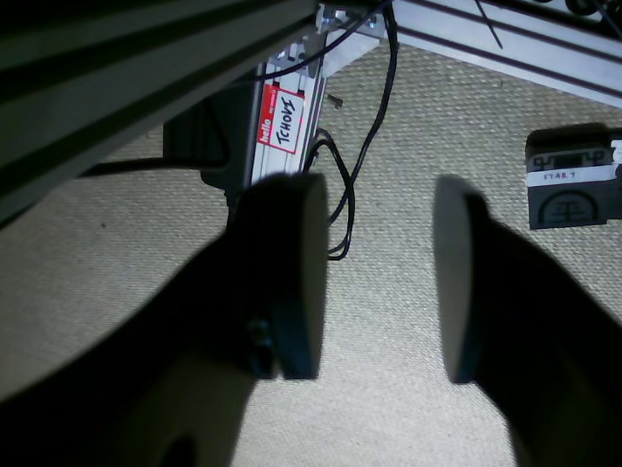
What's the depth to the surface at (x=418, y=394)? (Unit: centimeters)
approximately 86.4 centimeters
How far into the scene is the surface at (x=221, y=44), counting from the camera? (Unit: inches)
approximately 10.9 inches
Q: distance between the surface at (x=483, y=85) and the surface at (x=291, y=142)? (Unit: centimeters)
approximately 24.0 centimeters
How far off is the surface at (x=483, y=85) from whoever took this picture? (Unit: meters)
approximately 0.543 meters
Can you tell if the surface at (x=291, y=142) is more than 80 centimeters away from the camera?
no
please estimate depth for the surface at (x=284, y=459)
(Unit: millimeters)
approximately 1099 millimeters
